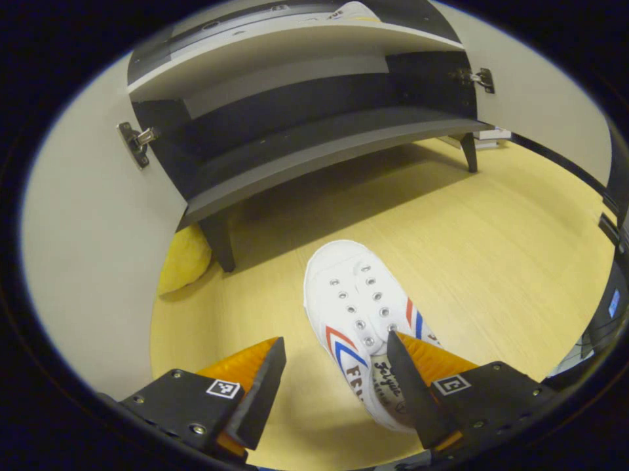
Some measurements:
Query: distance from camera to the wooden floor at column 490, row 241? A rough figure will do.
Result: Looks like 8 inches.
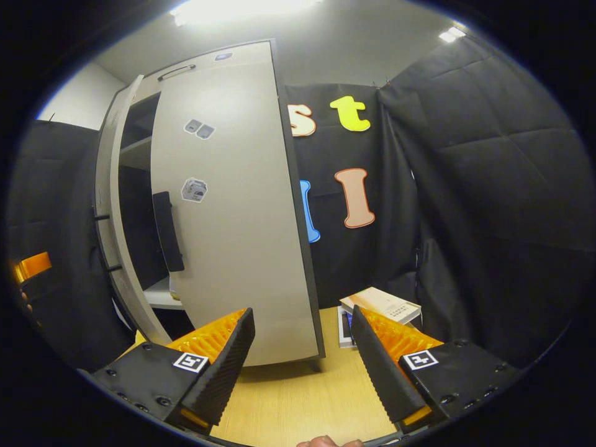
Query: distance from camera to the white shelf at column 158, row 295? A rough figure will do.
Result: Looks like 16 inches.
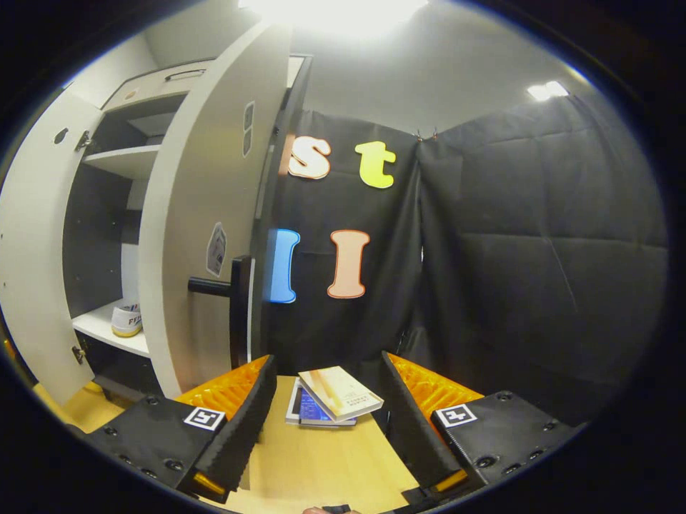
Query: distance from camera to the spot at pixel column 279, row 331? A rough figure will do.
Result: Looks like 30 inches.
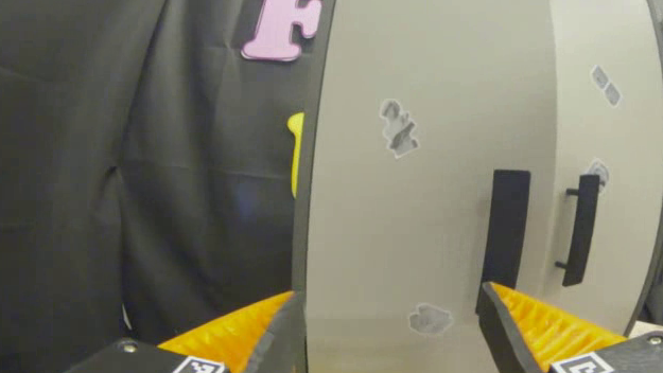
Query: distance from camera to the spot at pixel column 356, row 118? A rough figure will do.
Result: Looks like 16 inches.
